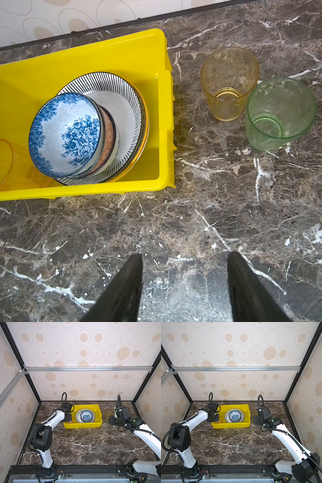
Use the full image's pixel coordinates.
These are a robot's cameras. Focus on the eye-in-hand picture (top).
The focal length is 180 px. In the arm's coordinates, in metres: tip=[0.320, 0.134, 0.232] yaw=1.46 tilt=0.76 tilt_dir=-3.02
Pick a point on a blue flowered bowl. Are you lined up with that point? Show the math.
Blue flowered bowl: pixel (67, 133)
Where the gripper would land, going straight down: (211, 226)
Gap right in the image ~ -0.224 m
Gap up in the image ~ 0.141 m
Image right, in the arm's axes = (cos(yaw), sin(yaw)) = (cos(1.46), sin(1.46)) = (0.111, 0.994)
Image up, in the arm's axes = (-sin(yaw), cos(yaw)) = (-0.994, 0.111)
Move = gap right * image right + gap up * image up = -0.224 * (0.111, 0.994) + 0.141 * (-0.994, 0.111) = (-0.165, -0.207) m
Goal = tip + move = (0.320, 0.134) + (-0.165, -0.207) = (0.155, -0.073) m
Length of the move = sqrt((-0.165)**2 + (-0.207)**2) = 0.265 m
Lined up (within 0.02 m)? 0.265 >= 0.02, so no
